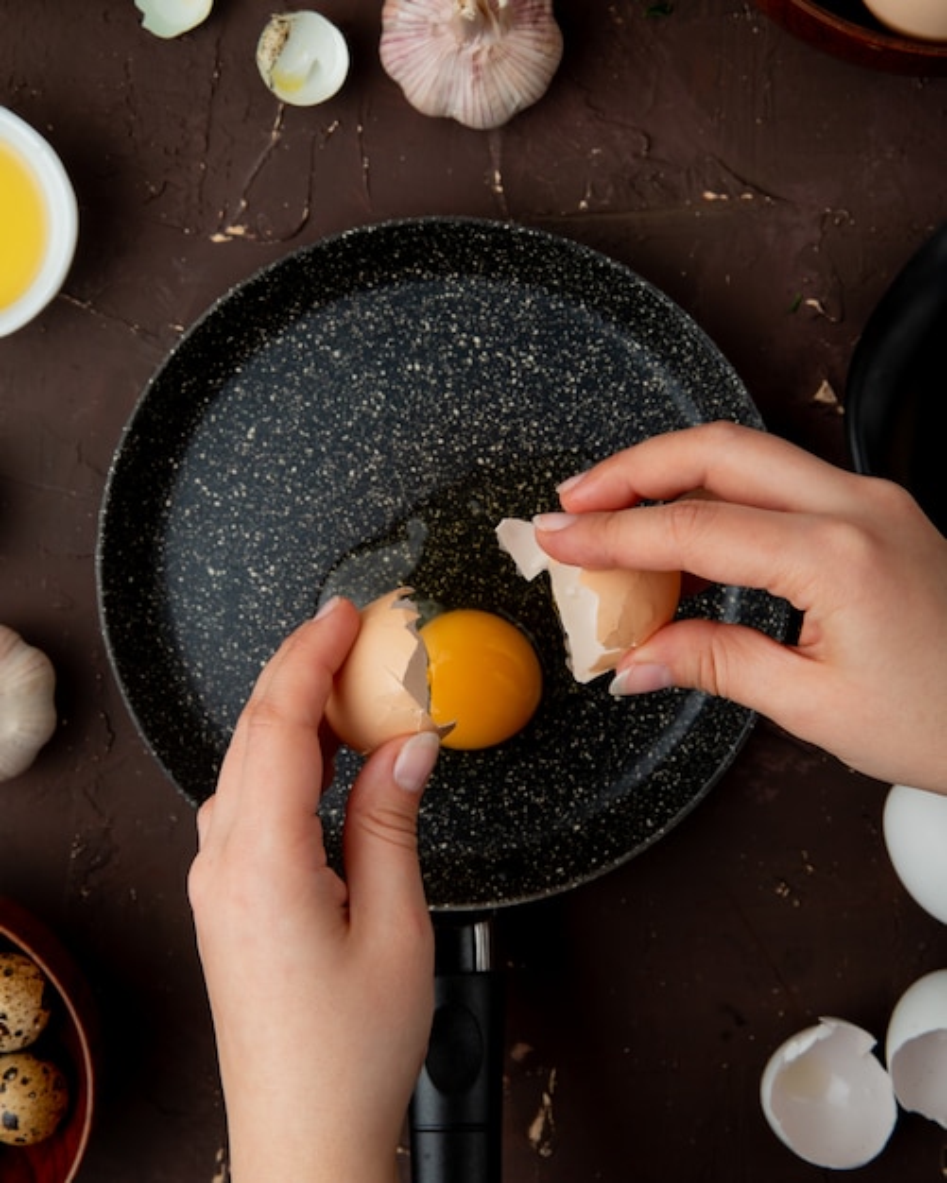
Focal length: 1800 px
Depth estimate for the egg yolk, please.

Somewhere near 0.541 metres.

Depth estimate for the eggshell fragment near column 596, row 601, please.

Somewhere near 0.487 metres.

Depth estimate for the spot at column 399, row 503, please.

Somewhere near 0.572 metres.

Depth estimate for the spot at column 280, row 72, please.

Somewhere near 0.570 metres.

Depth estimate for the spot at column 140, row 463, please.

Somewhere near 0.567 metres.

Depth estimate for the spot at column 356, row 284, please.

Somewhere near 0.575 metres.

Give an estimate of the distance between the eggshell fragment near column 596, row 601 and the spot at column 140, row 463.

About 0.165 metres.

